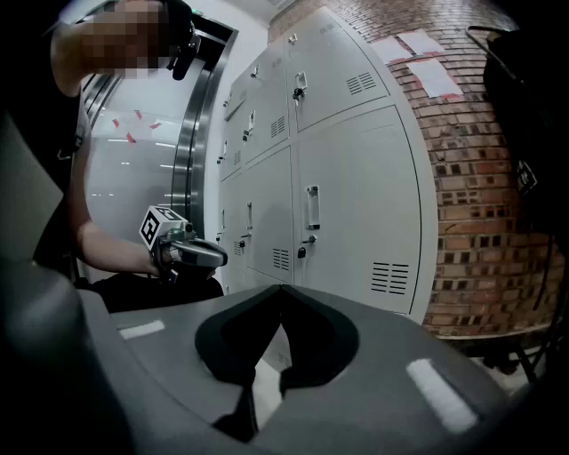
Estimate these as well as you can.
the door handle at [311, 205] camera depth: 33.4 centimeters.
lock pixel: [312, 238]
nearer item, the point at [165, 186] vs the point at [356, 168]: The point at [356, 168].
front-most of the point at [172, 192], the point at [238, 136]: The point at [238, 136].
